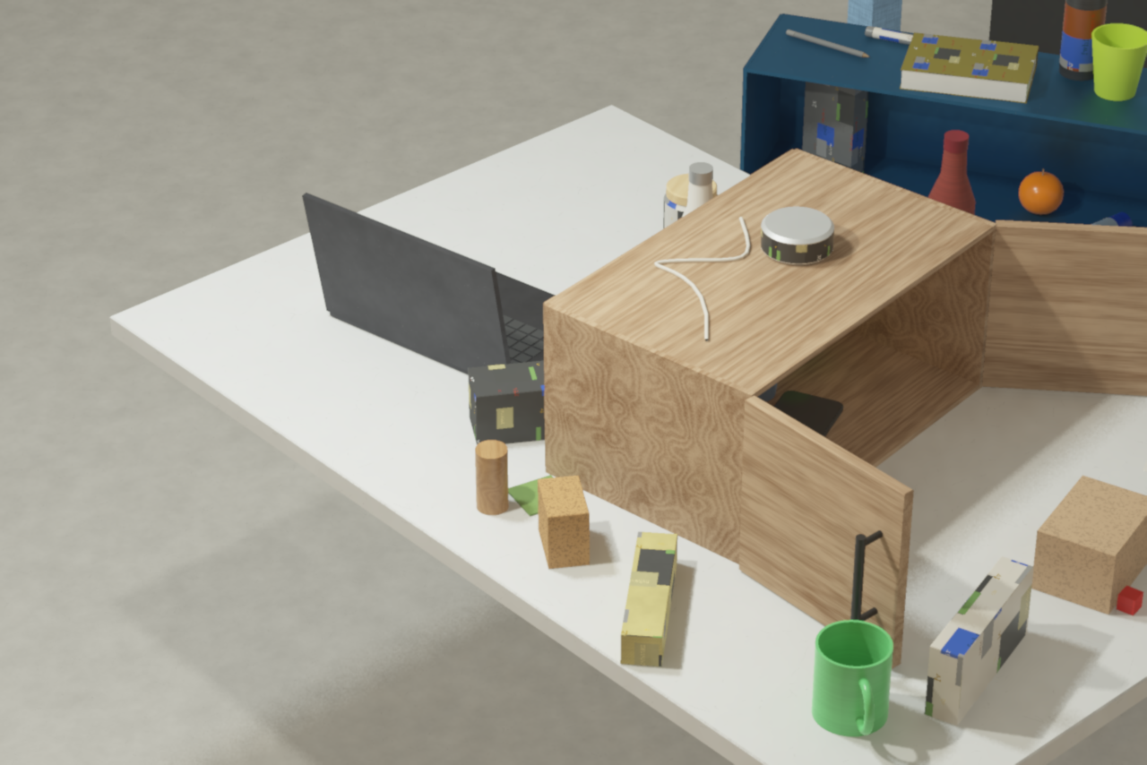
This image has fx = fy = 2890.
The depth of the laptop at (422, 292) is 11.6 ft.
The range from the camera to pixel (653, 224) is 12.8 ft.
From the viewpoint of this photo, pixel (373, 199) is 18.8 ft away.
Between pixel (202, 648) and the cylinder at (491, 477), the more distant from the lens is pixel (202, 648).
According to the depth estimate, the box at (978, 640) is 9.8 ft from the camera.
